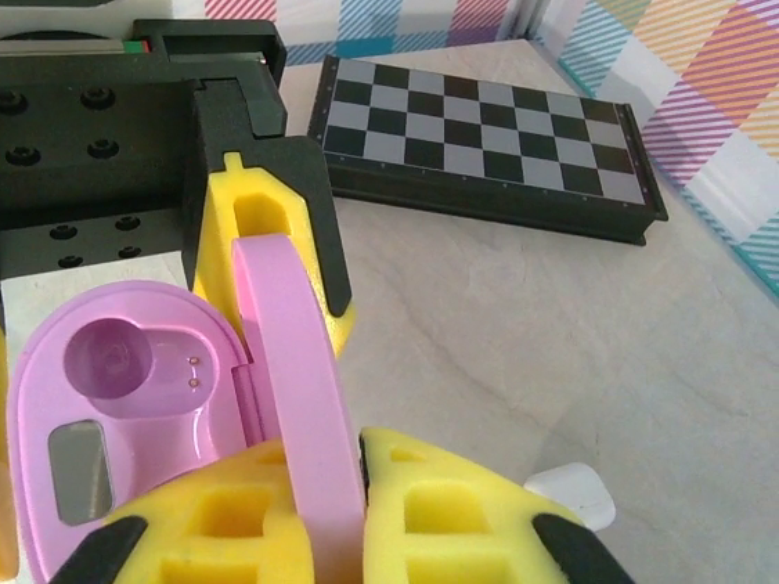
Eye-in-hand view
Operator: How far sideways must you move the gripper to be aligned with the purple charging case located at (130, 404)?
A) right: 1.4 inches
B) left: 1.4 inches
Robot: B) left: 1.4 inches
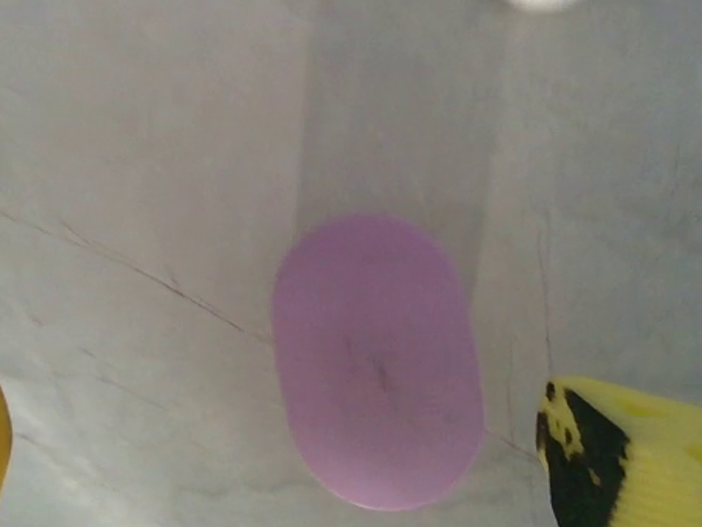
Operator: How far sideways must you move the gripper to be aligned with the closed purple case located at (378, 358)?
A) left: 0.9 inches
B) right: 0.9 inches
Robot: B) right: 0.9 inches
